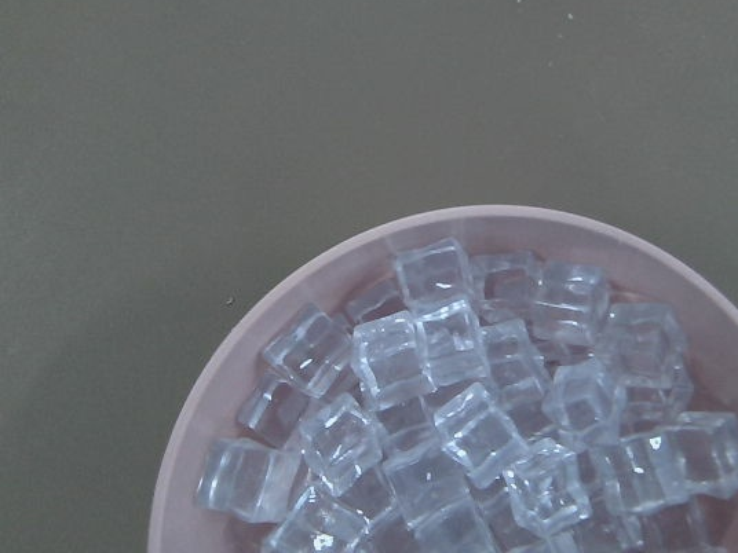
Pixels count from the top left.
Question: The ice at (249,476): how wide?
Answer: Roughly 2.9 cm.

